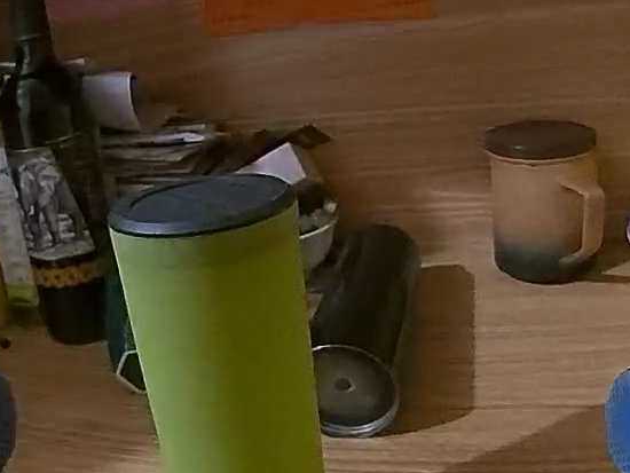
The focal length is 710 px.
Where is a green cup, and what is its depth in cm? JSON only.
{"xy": [209, 258], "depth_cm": 21.5}
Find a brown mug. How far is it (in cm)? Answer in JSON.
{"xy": [546, 174], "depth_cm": 50.5}
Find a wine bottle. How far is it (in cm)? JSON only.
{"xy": [49, 133], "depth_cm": 49.0}
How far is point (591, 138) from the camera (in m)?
0.52
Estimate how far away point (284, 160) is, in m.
0.58
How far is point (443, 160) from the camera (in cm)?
61.9
